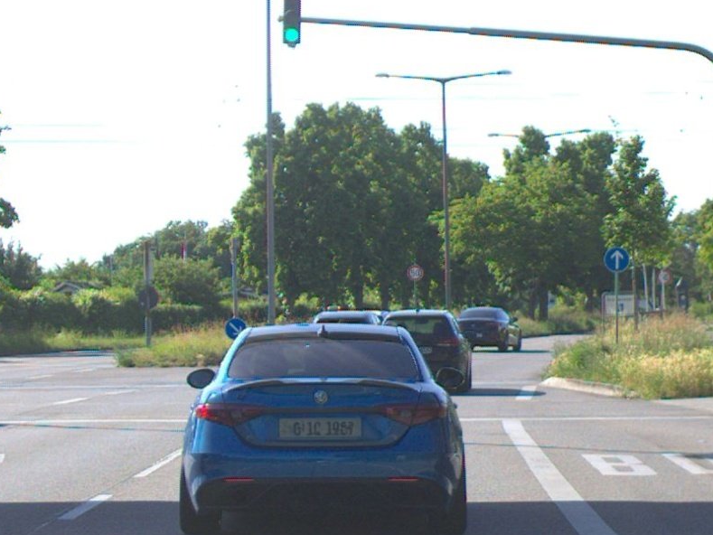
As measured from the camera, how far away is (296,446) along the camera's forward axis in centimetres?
1916

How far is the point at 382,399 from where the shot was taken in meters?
19.1

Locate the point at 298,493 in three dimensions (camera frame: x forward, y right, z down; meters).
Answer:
(19.11, -0.36, 1.39)

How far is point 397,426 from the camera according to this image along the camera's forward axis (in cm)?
1920

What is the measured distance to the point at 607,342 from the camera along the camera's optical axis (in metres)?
58.3

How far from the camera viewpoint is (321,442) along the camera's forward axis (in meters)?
19.1

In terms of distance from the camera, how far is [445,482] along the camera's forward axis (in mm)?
19123

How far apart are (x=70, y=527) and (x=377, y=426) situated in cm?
286

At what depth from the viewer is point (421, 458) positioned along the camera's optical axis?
19.1m

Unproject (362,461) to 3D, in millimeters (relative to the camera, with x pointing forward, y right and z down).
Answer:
(18958, 37, 1183)

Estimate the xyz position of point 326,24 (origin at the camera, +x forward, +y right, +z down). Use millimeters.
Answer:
(46827, -456, -3635)

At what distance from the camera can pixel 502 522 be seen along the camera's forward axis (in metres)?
21.3

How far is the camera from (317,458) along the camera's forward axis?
19.0 m
